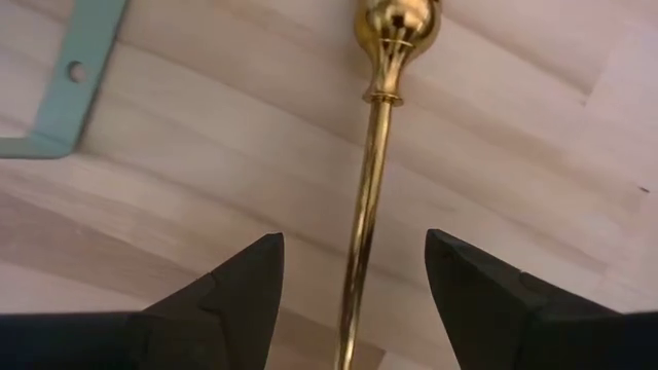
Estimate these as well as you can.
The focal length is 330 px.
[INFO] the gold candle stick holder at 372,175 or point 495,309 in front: point 495,309
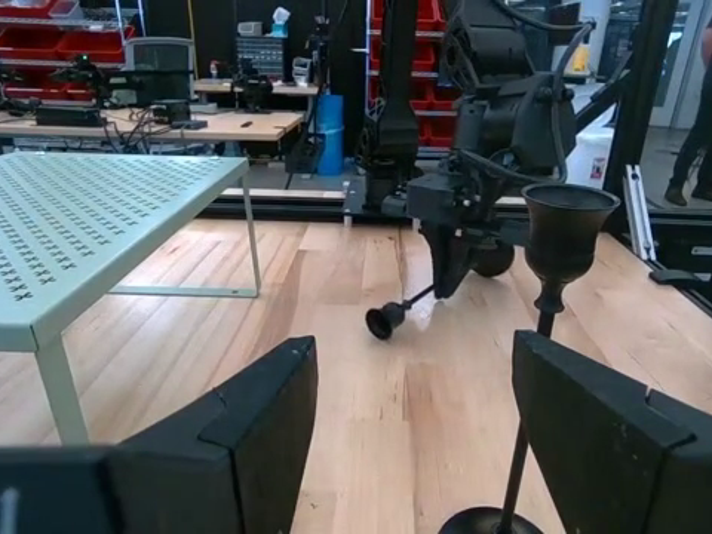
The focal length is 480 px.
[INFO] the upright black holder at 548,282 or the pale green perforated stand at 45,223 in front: upright black holder
